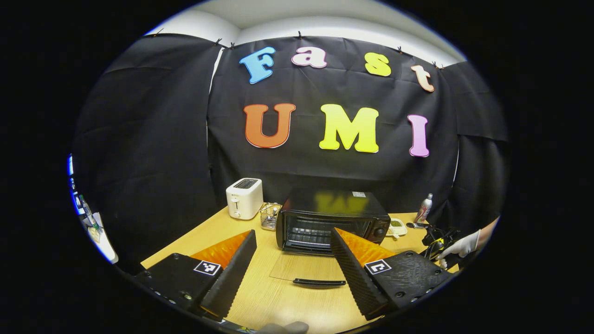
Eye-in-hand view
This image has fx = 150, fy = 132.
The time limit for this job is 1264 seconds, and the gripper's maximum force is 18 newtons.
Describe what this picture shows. A fisheye view shows a gripper's two jaws over a wooden table with a toaster and a small oven, in front of a dark curtain with colourful letters on it.
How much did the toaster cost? I can't tell the toaster's price from a photo.
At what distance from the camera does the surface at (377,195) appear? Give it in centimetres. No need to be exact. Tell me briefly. 74 cm, roughly.
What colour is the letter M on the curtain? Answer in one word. Yellow
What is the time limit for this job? The time limit is 1264 seconds.
